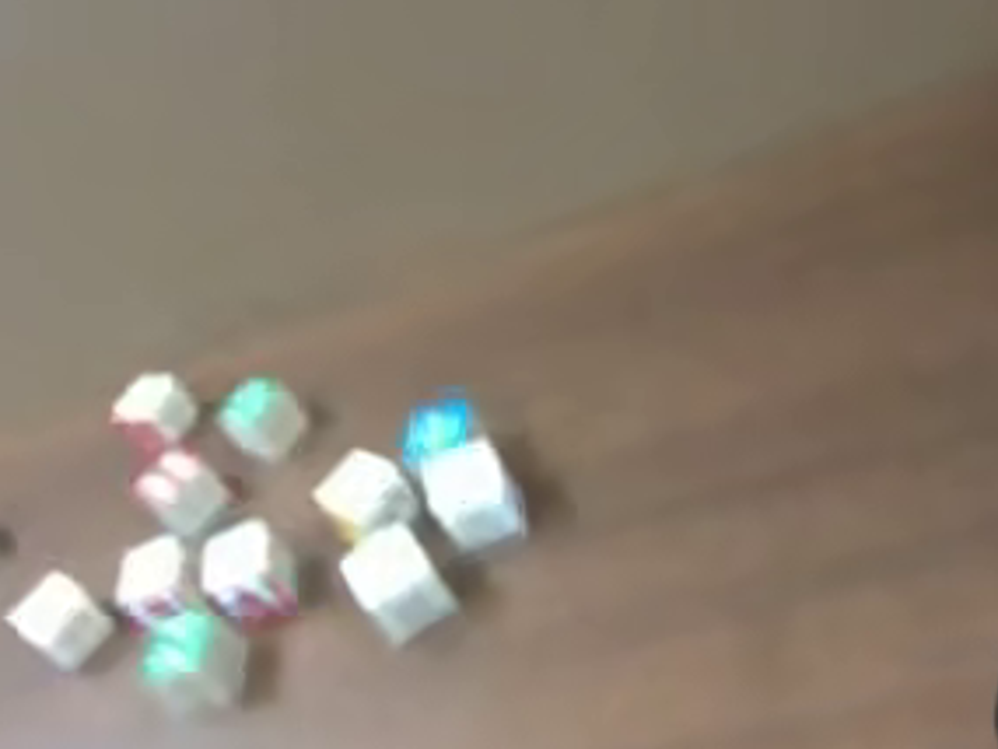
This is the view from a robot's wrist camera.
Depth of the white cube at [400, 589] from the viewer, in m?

0.453 meters

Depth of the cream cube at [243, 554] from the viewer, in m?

0.507 meters

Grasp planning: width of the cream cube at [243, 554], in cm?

4.2 centimeters

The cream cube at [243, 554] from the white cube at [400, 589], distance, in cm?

9.1 centimeters

